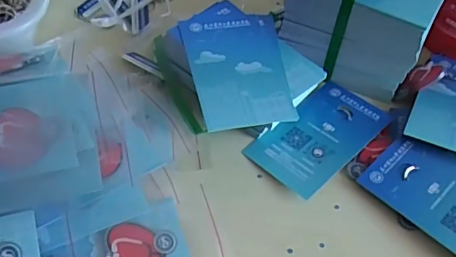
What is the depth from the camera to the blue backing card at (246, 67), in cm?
44.6
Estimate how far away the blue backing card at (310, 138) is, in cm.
47.8
